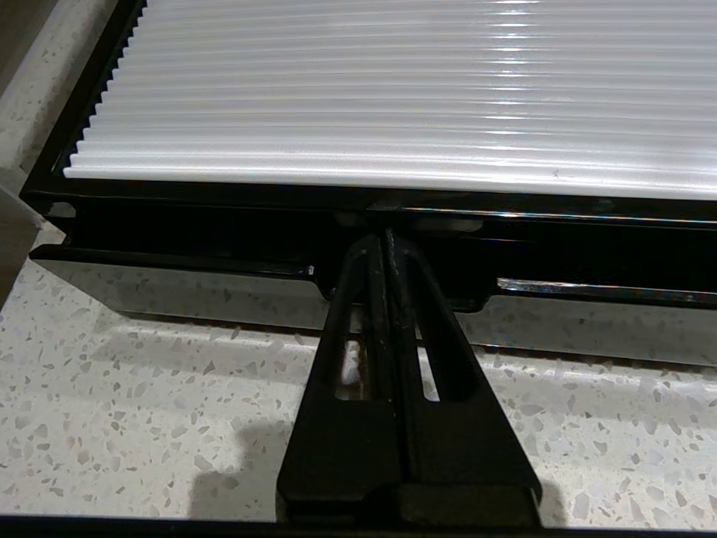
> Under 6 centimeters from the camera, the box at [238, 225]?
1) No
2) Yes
1)
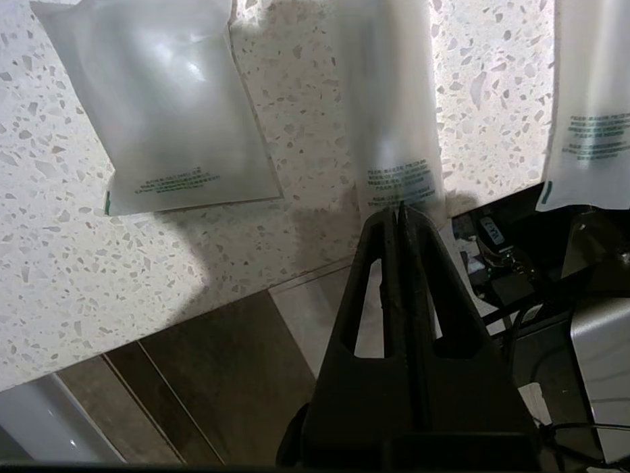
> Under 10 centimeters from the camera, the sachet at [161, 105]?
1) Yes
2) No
2)
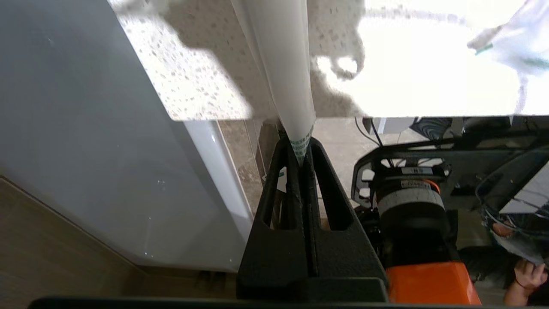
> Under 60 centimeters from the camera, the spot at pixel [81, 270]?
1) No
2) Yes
1)
